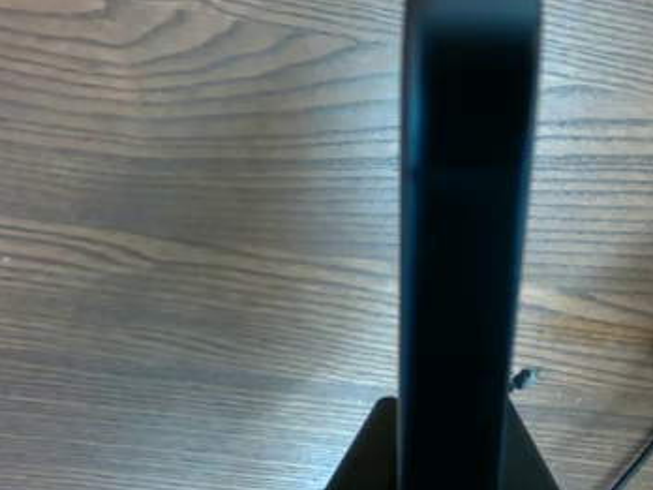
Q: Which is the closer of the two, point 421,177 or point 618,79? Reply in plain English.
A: The nearer one is point 421,177.
